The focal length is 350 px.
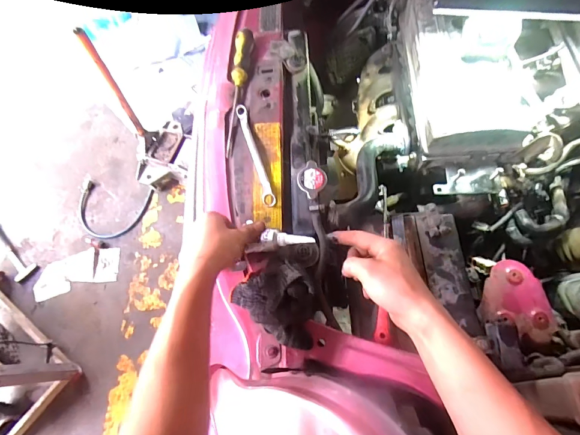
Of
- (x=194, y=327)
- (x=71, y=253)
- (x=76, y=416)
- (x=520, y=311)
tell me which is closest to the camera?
(x=194, y=327)

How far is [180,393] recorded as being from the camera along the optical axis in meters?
0.32

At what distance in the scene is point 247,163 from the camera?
554 millimetres

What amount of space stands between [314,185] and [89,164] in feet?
4.47

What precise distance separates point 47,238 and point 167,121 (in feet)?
2.25

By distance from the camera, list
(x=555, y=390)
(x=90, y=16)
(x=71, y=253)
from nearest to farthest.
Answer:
1. (x=555, y=390)
2. (x=71, y=253)
3. (x=90, y=16)

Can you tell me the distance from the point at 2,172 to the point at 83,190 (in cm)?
42.3

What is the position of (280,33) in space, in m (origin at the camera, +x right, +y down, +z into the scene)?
(-0.017, -0.340, 0.650)

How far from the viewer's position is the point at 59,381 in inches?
44.53

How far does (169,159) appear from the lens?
141.9 cm

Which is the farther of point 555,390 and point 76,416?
point 76,416

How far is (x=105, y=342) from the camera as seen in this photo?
1.28 m

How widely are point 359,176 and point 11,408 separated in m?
1.30

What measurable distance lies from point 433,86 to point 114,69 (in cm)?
158.0

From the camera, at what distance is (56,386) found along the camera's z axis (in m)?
1.12

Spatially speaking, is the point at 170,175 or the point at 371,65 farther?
the point at 170,175

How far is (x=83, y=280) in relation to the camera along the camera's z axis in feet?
4.44

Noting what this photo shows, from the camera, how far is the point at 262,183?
54.5 centimetres

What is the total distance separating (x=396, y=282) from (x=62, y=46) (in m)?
2.24

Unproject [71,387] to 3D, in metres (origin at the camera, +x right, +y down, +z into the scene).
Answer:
(-0.735, 0.571, 1.179)

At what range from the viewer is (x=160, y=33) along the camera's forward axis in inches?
70.09

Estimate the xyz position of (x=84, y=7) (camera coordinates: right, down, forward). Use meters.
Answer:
(-1.077, -1.099, 1.835)

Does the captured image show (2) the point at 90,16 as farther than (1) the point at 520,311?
Yes
